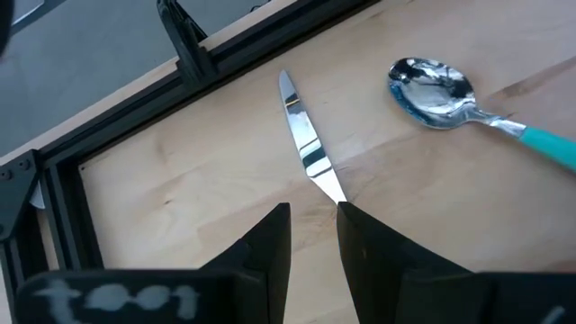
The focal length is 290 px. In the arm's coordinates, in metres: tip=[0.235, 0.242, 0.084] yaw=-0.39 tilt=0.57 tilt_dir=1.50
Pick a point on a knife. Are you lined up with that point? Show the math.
Knife: at (301, 135)
Going straight down, the gripper lands at: (333, 217)
Gap right in the picture ≈ -0.021 m
Gap up in the picture ≈ 0.058 m
Picture right, in the arm's axes = (cos(yaw), sin(yaw)) = (cos(-0.39), sin(-0.39)) = (0.925, -0.380)
Picture up, in the arm's axes = (-sin(yaw), cos(yaw)) = (0.380, 0.925)
Move = gap right × picture right + gap up × picture up = -0.021 × (0.925, -0.380) + 0.058 × (0.380, 0.925) = (0.003, 0.062) m
Target = tip + move = (0.235, 0.242) + (0.003, 0.062) = (0.238, 0.304) m
Length of the move = √(0.003² + 0.062²) = 0.062 m
Lined up (within 0.02 m)? 0.062 ≥ 0.02, so no
